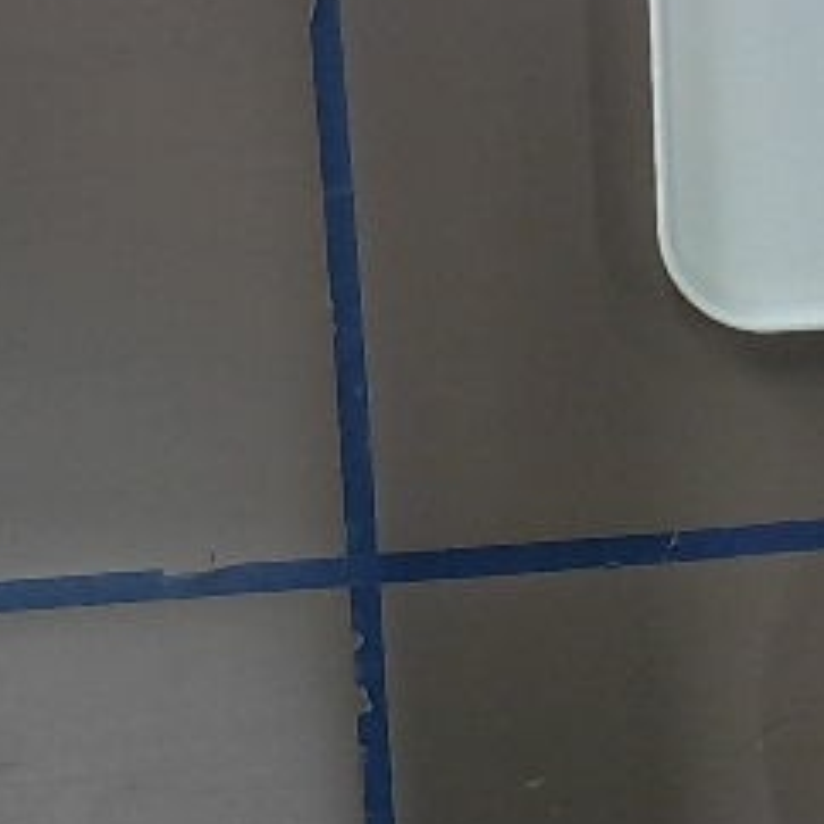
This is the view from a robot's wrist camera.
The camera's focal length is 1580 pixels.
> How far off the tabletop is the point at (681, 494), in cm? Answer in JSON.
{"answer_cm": 0.0}
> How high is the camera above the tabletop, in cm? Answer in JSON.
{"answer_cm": 50.7}
